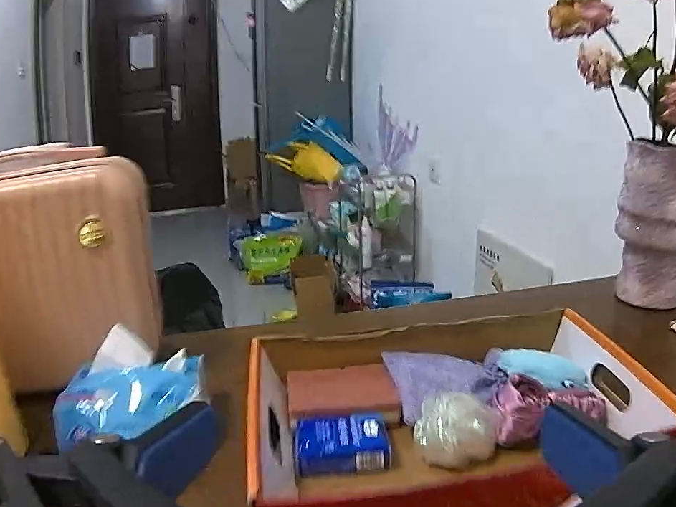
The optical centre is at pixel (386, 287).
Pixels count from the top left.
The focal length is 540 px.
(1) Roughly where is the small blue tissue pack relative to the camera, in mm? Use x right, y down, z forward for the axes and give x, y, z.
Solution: (-32, 133, 411)
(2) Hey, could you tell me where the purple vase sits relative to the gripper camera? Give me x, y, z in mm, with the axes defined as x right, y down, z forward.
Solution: (381, -128, 643)
